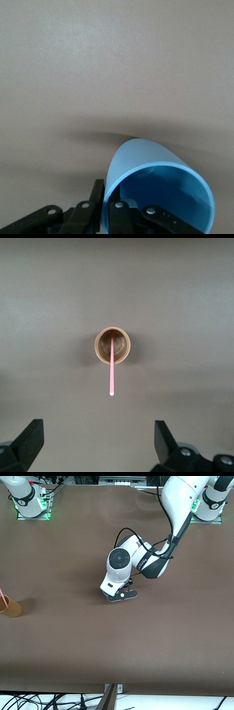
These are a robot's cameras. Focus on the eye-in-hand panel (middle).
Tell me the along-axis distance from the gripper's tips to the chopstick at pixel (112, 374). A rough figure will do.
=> 23cm.
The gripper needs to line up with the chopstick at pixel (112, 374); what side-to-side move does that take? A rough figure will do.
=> 1cm to the right.
